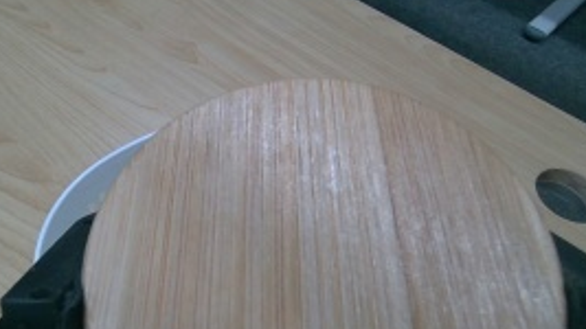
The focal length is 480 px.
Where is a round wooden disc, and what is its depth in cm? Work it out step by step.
Position in the image: (323, 277)
Edge pixels: (84, 270), (558, 270)
Size in the image = 558 − 84 = 474 px
Physical size ≈ 6.8 cm
Depth = focal length × physical size ÷ size in the image = 480 × 6.8 ÷ 474 = 6.9 cm
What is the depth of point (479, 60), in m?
1.36
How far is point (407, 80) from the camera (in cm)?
40.6
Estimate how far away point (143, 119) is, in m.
0.37
